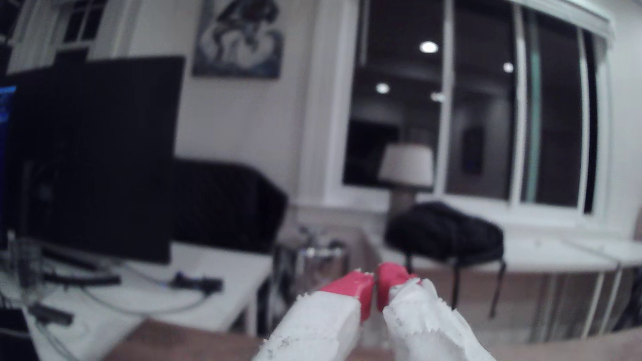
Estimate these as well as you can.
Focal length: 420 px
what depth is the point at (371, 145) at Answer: Approximately 5.6 feet.
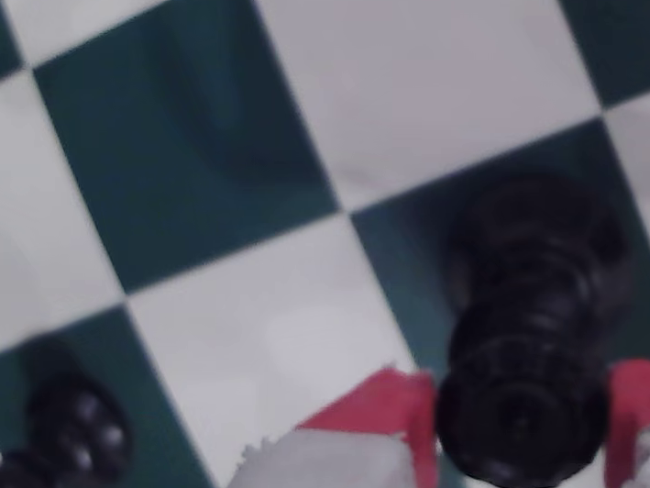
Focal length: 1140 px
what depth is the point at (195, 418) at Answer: Approximately 0.6 feet.
